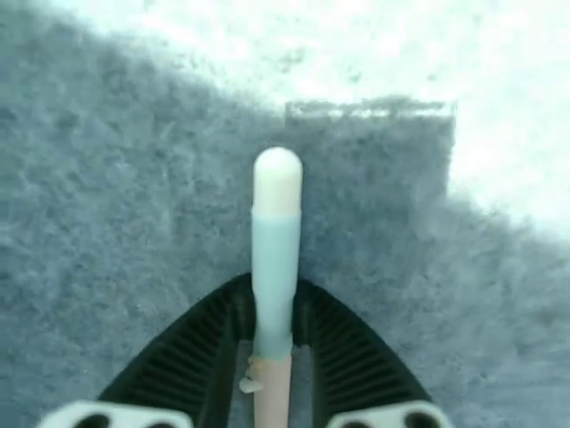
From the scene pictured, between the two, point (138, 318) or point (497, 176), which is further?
point (138, 318)

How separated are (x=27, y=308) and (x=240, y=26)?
0.414ft

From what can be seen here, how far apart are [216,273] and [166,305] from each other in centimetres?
2.5

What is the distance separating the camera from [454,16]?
8.1 centimetres

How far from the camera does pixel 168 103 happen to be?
0.319 ft

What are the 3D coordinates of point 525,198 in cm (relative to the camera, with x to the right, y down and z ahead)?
(5.7, -0.4, 10.1)

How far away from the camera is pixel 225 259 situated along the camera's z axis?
0.402ft

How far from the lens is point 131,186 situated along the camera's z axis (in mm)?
112

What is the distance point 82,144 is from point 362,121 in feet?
0.24

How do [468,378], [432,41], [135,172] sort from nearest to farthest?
[432,41] < [135,172] < [468,378]

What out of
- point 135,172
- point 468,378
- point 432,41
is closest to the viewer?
point 432,41

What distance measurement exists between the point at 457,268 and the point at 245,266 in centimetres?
6.2

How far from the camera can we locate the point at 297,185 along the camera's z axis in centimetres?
10.3

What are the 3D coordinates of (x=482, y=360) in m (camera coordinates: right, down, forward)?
(0.062, 0.049, 0.135)

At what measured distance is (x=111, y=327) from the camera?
5.73 inches

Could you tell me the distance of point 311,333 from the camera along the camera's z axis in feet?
0.35

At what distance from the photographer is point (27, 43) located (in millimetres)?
94

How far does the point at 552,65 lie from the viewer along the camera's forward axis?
0.08 m

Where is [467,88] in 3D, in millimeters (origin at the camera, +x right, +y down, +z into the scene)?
(37, -27, 88)

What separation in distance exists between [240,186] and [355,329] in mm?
48

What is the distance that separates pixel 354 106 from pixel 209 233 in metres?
0.06

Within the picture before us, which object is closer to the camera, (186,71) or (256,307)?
(186,71)

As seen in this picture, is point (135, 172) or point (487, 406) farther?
point (487, 406)
